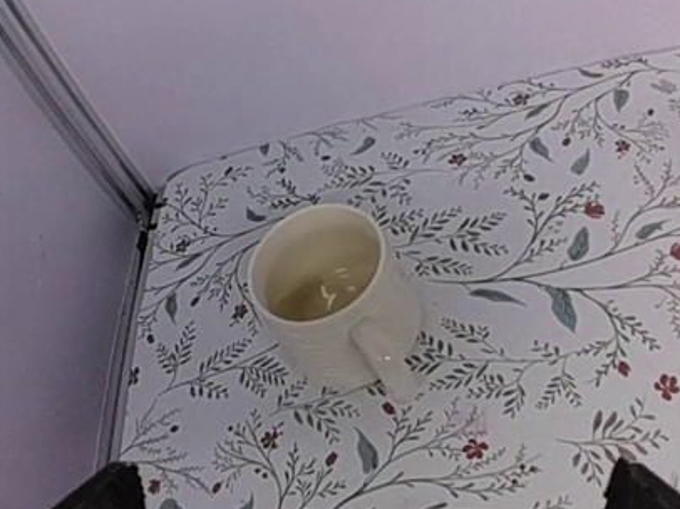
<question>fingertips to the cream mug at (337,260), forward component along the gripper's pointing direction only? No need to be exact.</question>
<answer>~11 in</answer>
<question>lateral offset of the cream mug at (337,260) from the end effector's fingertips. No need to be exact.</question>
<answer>left by 1 in</answer>
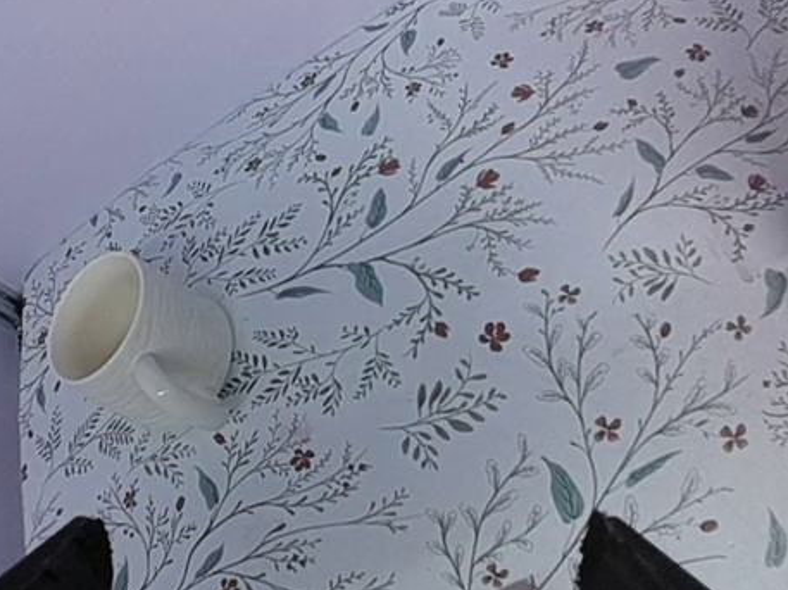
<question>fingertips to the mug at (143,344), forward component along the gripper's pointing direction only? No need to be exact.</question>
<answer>~8 in</answer>
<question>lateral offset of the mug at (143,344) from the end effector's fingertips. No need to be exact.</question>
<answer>left by 4 in</answer>
